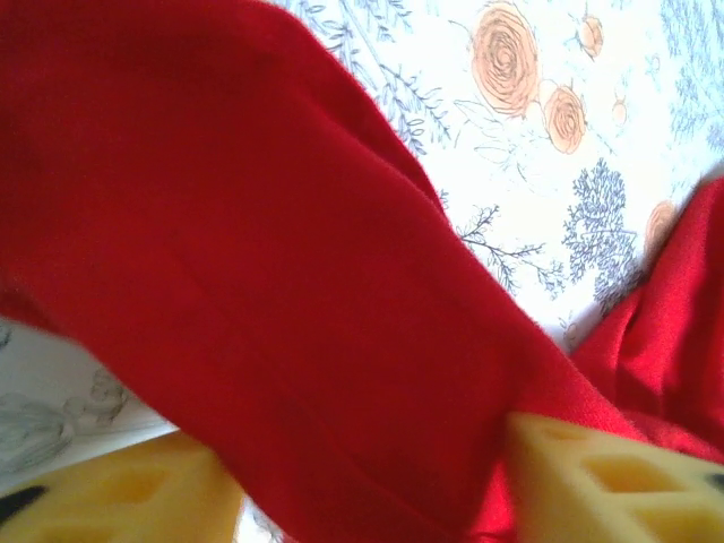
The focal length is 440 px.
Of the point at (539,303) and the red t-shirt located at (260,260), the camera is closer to the red t-shirt located at (260,260).
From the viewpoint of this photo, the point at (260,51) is 0.10 m away.
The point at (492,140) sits 0.16 m from the camera.
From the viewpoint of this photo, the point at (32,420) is 0.09 m away.
